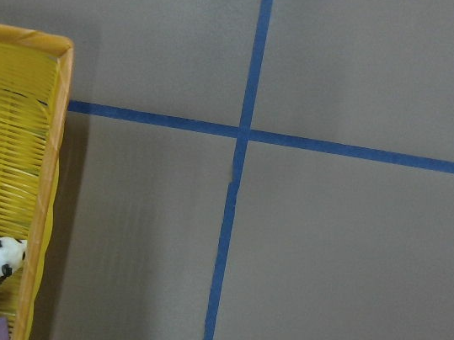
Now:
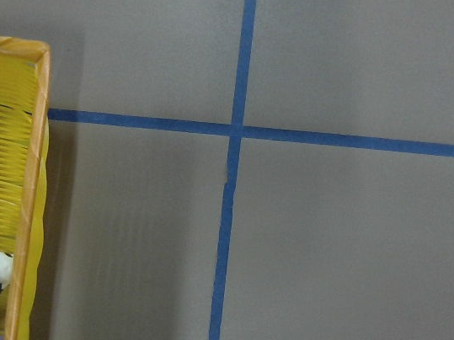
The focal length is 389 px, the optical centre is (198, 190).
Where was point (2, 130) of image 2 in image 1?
[14, 117]
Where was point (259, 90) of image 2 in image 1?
[267, 96]
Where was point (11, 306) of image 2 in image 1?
[24, 291]
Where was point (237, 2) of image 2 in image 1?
[253, 9]
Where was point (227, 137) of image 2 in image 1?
[235, 139]
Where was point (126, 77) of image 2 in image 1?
[140, 74]
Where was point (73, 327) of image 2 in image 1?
[75, 312]
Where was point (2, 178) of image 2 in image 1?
[13, 165]
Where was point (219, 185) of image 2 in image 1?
[223, 184]
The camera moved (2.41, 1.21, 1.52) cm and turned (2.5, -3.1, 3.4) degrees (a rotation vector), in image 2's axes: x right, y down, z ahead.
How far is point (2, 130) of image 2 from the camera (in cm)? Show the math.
Match in image 1: (14, 117)
Lens distortion: small
With the camera's turn undone = (14, 117) rotated by (-2.5, 3.1, -3.4) degrees = (37, 146)
Parallax in x = 37 - 2 = 35 px
Pixels from centre = 37 - 198 = -161 px
Depth = (focal length · move right - pixels from centre · move ahead) / parallax = (389 · 2.41 - (-161) · 1.52) / 35 = (937.49 - (-244.72)) / 35 = 1182.21 / 35 = 33.8 cm
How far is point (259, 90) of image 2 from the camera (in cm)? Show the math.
Match in image 1: (267, 96)
Lens distortion: small
With the camera's turn undone = (267, 96) rotated by (-2.5, 3.1, -3.4) degrees = (283, 108)
Parallax in x = 283 - 259 = 24 px
Pixels from centre = 283 - 198 = 85 px
Depth = (focal length · move right - pixels from centre · move ahead) / parallax = (389 · 2.41 - 85 · 1.52) / 24 = (937.49 - 129.2) / 24 = 808.29 / 24 = 33.7 cm
